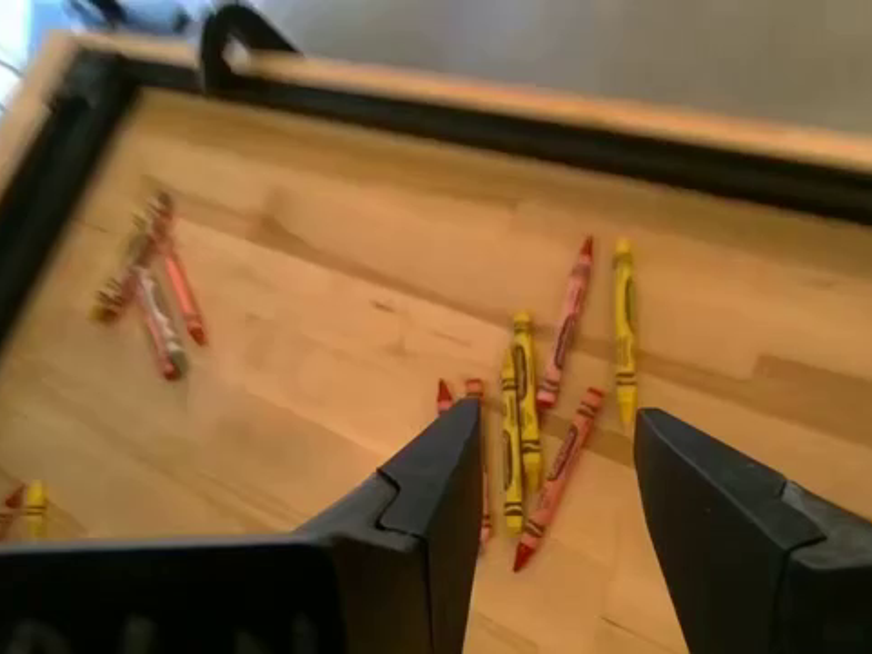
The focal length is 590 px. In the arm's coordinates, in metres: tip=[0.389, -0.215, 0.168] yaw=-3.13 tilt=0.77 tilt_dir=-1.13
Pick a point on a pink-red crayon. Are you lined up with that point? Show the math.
Pink-red crayon: at (540, 516)
Going straight down, the gripper lands at: (687, 485)
Offset right in the image ≈ -0.068 m
Offset up in the image ≈ -0.013 m
Image right, in the arm's axes = (cos(yaw), sin(yaw)) = (cos(-3.13), sin(-3.13)) = (-1.000, -0.012)
Image up, in the arm's axes = (-sin(yaw), cos(yaw)) = (0.012, -1.000)
Move = offset right · image right + offset up · image up = -0.068 · (-1.000, -0.012) + (-0.013) · (0.012, -1.000) = (0.068, 0.014) m
Target = tip + move = (0.389, -0.215) + (0.068, 0.014) = (0.457, -0.201) m
Distance to move = √(0.068² + 0.014²) = 0.069 m
Lined up (within 0.02 m)? 0.069 ≥ 0.02, so no
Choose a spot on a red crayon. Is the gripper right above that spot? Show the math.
Red crayon: at (473, 382)
Going straight down, the gripper lands at: (687, 485)
Offset right in the image ≈ -0.103 m
Offset up in the image ≈ 0.054 m
Image right, in the arm's axes = (cos(yaw), sin(yaw)) = (cos(-3.13), sin(-3.13)) = (-1.000, -0.012)
Image up, in the arm's axes = (-sin(yaw), cos(yaw)) = (0.012, -1.000)
Move = offset right · image right + offset up · image up = -0.103 · (-1.000, -0.012) + 0.054 · (0.012, -1.000) = (0.104, -0.053) m
Target = tip + move = (0.389, -0.215) + (0.104, -0.053) = (0.493, -0.268) m
Distance to move = √(0.104² + (-0.053)²) = 0.117 m
Lined up (within 0.02 m)? 0.117 ≥ 0.02, so no
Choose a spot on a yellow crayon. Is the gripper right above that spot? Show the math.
Yellow crayon: at (622, 264)
Going straight down, the gripper lands at: (687, 485)
Offset right in the image ≈ -0.022 m
Offset up in the image ≈ 0.109 m
Image right, in the arm's axes = (cos(yaw), sin(yaw)) = (cos(-3.13), sin(-3.13)) = (-1.000, -0.012)
Image up, in the arm's axes = (-sin(yaw), cos(yaw)) = (0.012, -1.000)
Move = offset right · image right + offset up · image up = -0.022 · (-1.000, -0.012) + 0.109 · (0.012, -1.000) = (0.023, -0.109) m
Target = tip + move = (0.389, -0.215) + (0.023, -0.109) = (0.412, -0.324) m
Distance to move = √(0.023² + (-0.109)²) = 0.111 m
Lined up (within 0.02 m)? 0.111 ≥ 0.02, so no
